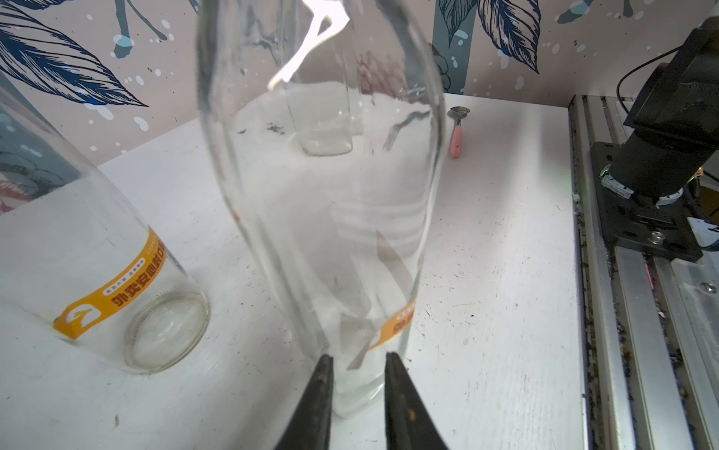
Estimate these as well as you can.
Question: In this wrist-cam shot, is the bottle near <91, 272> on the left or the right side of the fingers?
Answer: left

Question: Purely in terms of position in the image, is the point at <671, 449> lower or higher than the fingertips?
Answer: lower

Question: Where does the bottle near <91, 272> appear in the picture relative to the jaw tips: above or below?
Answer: above

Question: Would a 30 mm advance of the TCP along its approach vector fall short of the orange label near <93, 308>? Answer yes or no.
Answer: yes

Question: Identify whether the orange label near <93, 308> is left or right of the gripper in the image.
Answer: left

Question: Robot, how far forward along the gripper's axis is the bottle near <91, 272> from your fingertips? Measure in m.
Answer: 0.049

